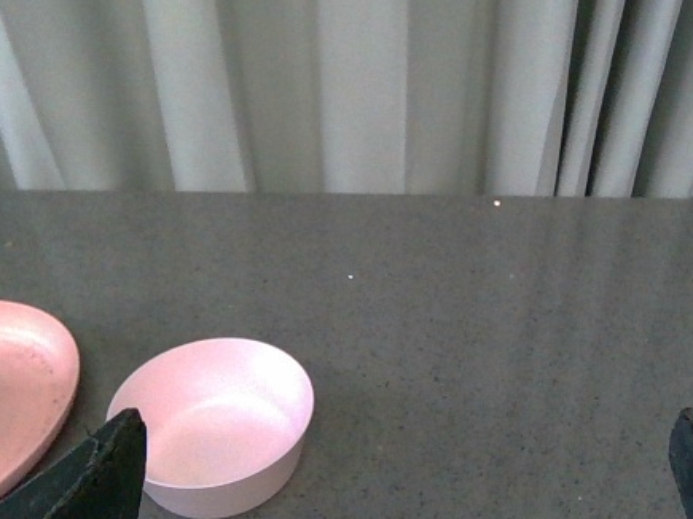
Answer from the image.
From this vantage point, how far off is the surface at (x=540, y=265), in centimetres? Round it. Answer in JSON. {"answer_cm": 60}
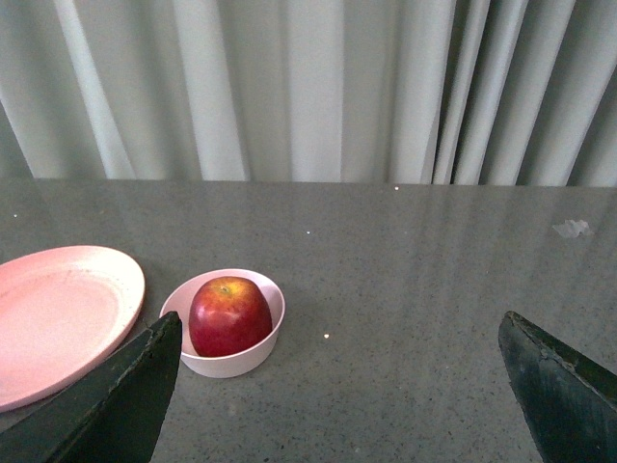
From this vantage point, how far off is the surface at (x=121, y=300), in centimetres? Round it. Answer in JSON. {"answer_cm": 45}
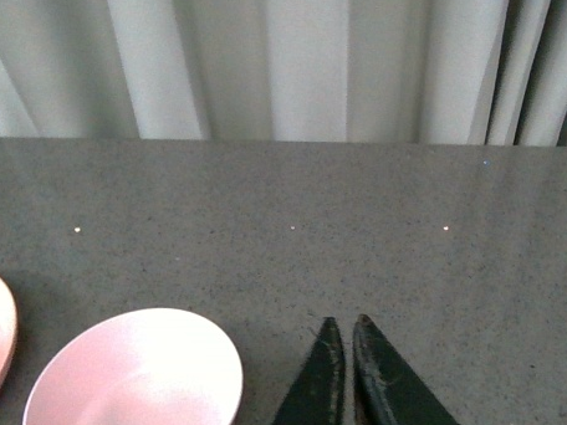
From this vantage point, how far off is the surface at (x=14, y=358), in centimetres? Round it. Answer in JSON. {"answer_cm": 36}
